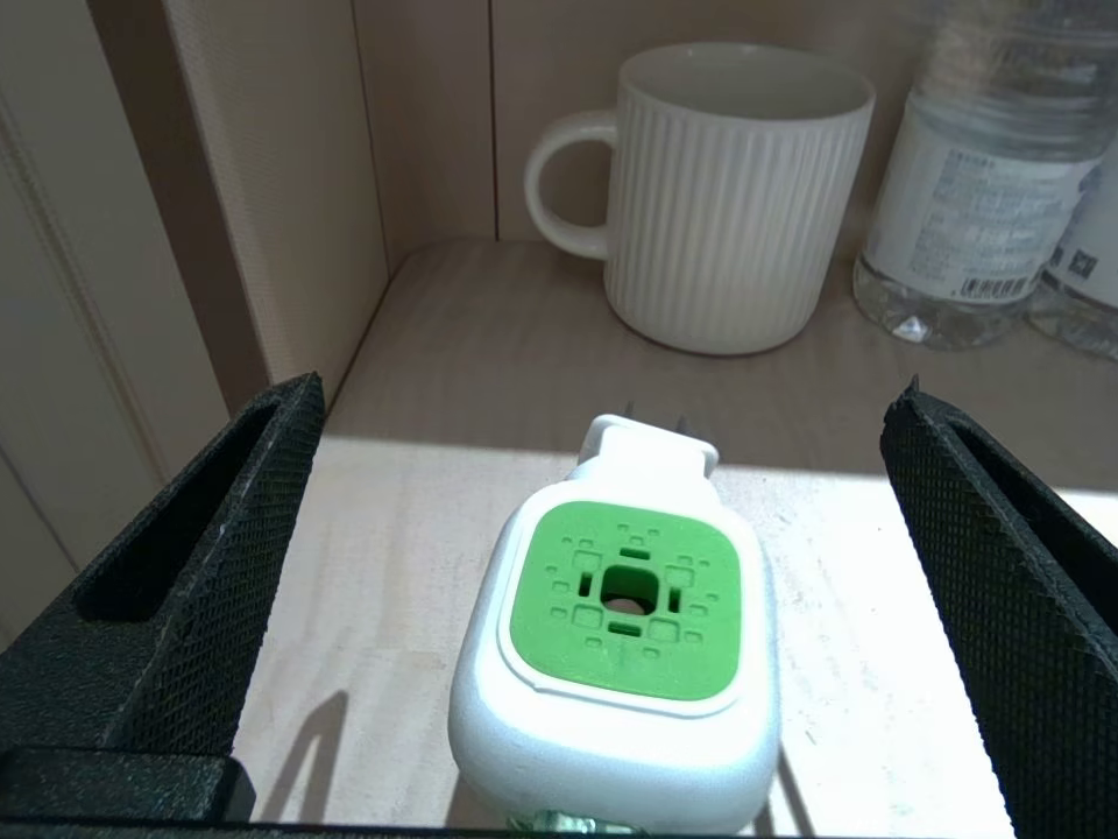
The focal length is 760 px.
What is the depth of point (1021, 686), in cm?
8.7
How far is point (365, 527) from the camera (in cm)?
23.6
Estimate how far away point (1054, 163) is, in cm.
26.1
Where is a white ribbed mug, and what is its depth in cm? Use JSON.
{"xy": [731, 129], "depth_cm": 25.4}
